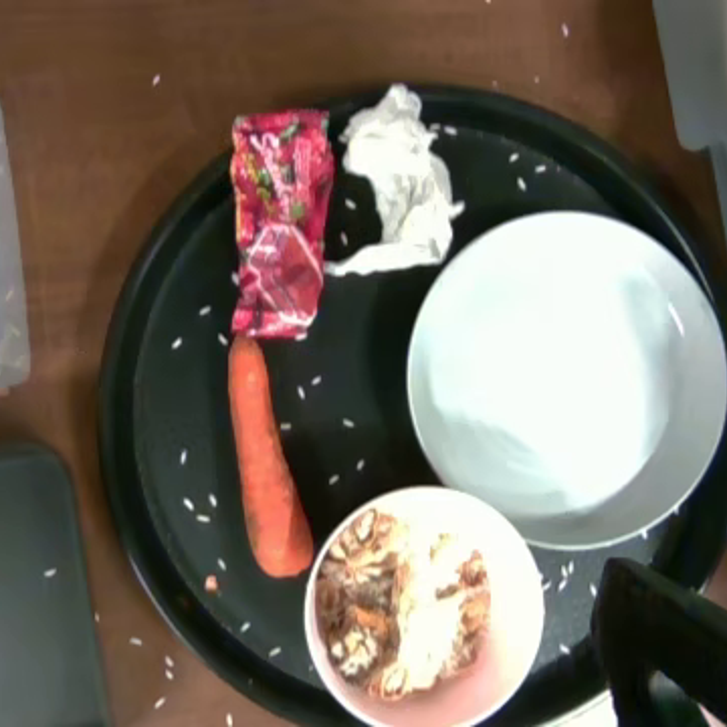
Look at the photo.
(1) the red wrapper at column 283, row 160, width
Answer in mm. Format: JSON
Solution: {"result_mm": 48}
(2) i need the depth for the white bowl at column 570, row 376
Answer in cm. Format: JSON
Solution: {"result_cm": 38.2}
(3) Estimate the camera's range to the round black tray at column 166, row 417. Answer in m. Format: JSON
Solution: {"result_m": 0.361}
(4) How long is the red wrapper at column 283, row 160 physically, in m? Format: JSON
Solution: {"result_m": 0.119}
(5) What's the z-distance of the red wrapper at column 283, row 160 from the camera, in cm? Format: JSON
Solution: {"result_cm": 35.8}
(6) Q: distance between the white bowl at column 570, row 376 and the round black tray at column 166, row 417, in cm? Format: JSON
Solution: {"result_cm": 23.4}
